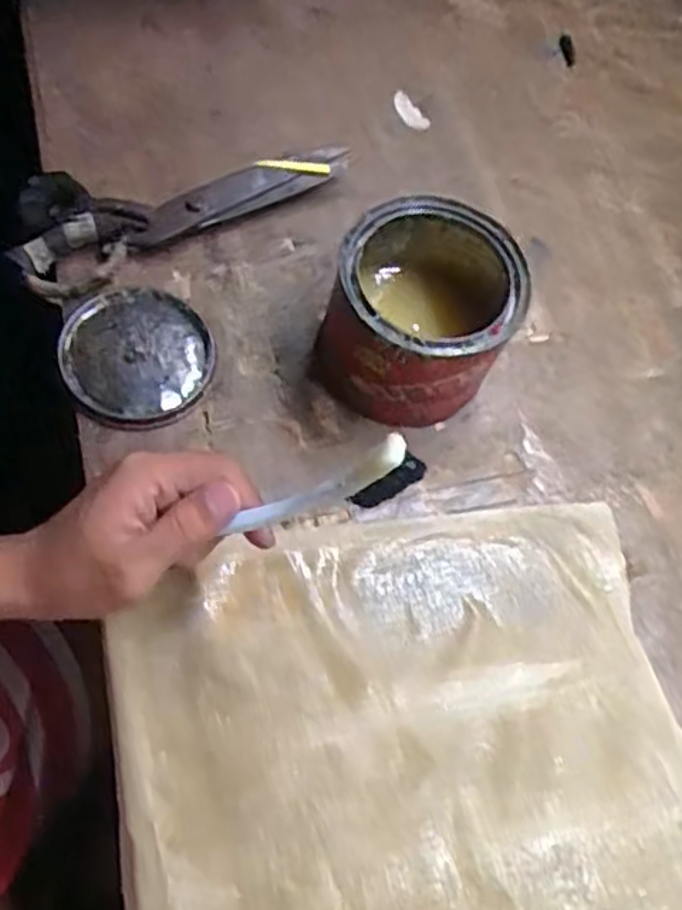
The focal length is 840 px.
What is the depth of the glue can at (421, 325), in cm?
49.8
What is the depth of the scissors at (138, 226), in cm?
57.0
